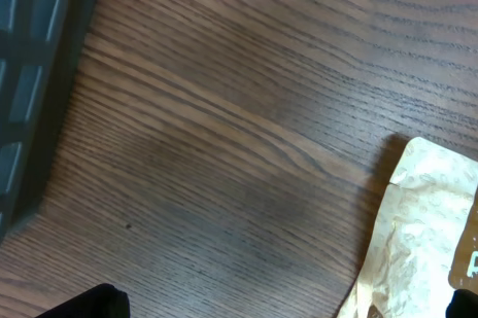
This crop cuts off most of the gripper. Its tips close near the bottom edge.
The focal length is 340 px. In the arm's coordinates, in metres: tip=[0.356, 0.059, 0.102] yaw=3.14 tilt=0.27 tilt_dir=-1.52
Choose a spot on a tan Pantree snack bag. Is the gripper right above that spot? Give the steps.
Tan Pantree snack bag: pixel (475, 235)
Going straight down, the gripper lands at: (285, 207)
Error right in the picture ≈ 0.100 m
Error up in the picture ≈ -0.006 m
Picture right, in the arm's axes = (cos(yaw), sin(yaw)) = (cos(3.14), sin(3.14)) = (-1.000, 0.002)
Picture up, in the arm's axes = (-sin(yaw), cos(yaw)) = (-0.002, -1.000)
Move = error right · picture right + error up · picture up = 0.100 · (-1.000, 0.002) + (-0.006) · (-0.002, -1.000) = (-0.100, 0.006) m
New position = tip + move = (0.356, 0.059) + (-0.100, 0.006) = (0.256, 0.065) m
Distance to move = √((-0.100)² + 0.006²) = 0.100 m
Lined up (within 0.02 m)? 0.100 ≥ 0.02, so no
